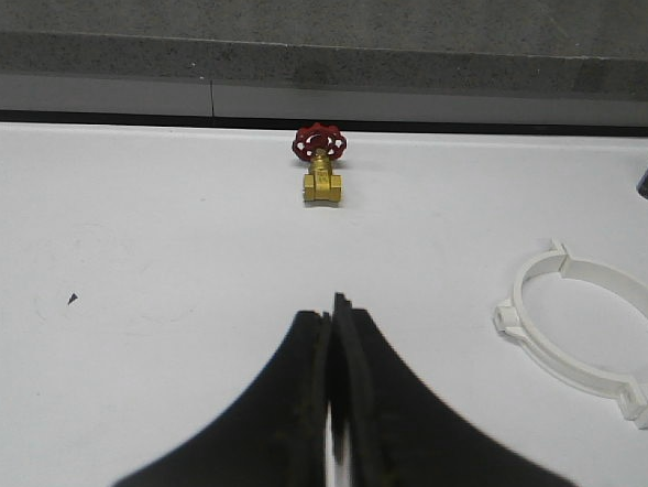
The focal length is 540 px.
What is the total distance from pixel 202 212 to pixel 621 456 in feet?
1.176

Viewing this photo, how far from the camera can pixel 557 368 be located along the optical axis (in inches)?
14.69

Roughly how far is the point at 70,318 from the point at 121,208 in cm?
11.8

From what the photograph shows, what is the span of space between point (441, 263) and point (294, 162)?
184 mm

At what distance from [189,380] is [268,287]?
3.72 inches

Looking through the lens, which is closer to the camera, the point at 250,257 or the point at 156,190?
the point at 250,257

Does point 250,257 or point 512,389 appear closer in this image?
point 512,389

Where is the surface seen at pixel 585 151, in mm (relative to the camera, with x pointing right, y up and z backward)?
(287, 101, -590)

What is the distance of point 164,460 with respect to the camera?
0.065m

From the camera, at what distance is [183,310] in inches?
15.71

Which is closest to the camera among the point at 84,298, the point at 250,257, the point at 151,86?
the point at 84,298

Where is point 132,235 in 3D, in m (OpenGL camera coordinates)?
(-0.158, 0.007, -0.448)

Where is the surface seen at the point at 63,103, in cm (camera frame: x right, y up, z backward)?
(-26.4, 14.2, -54.9)

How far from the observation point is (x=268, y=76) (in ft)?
1.752

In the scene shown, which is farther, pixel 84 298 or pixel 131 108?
pixel 131 108

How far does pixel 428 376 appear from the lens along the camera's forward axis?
0.374 meters

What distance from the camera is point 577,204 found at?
1.712 feet

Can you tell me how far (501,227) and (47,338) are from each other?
1.232 feet

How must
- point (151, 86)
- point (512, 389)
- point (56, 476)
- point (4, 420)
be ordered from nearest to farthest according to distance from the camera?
point (56, 476), point (4, 420), point (512, 389), point (151, 86)

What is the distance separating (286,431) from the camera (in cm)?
7.4

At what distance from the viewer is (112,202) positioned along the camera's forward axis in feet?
1.562

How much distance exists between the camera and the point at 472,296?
428 millimetres

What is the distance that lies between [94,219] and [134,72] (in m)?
0.160
